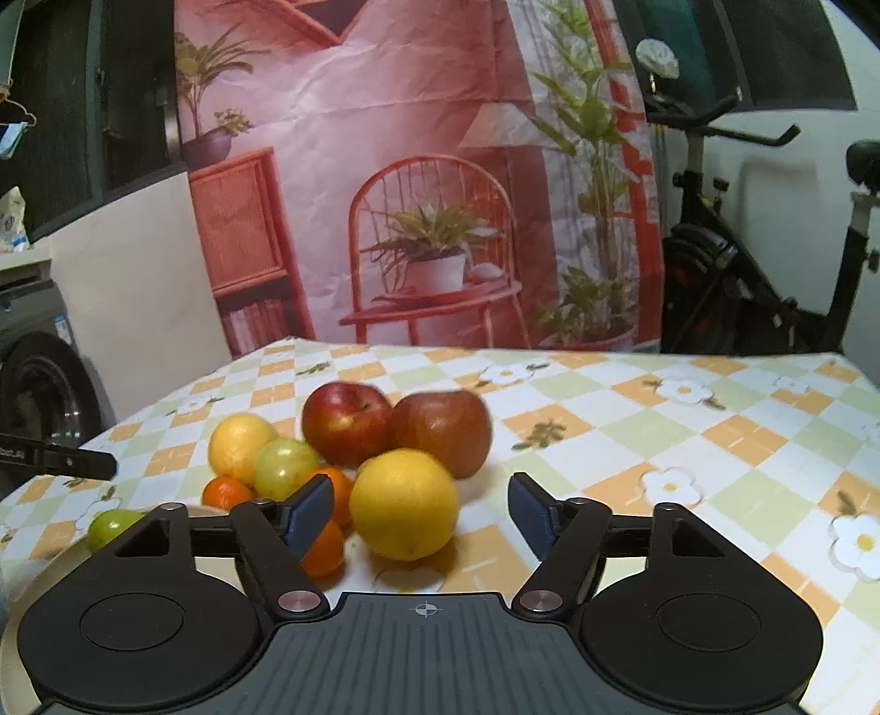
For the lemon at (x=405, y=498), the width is 5.2 cm.
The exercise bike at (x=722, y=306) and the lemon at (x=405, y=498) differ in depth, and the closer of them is the lemon.
